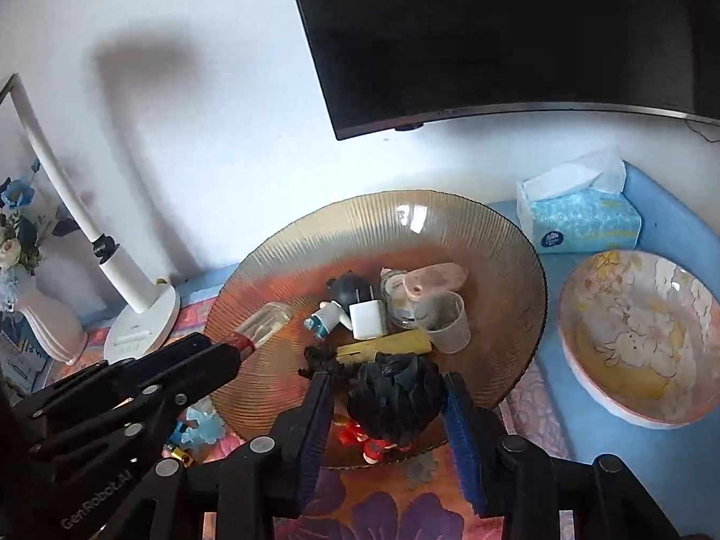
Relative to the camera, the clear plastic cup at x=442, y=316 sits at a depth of 26 centimeters.
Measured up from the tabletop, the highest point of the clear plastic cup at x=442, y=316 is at 4 centimeters.
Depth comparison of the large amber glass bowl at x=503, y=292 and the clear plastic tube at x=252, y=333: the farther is the large amber glass bowl.
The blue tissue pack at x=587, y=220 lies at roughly 29 centimeters from the camera.
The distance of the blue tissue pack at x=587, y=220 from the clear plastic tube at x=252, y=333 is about 32 centimeters.
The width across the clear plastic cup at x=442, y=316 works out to 4 centimeters.
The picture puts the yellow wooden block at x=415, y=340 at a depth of 25 centimeters.
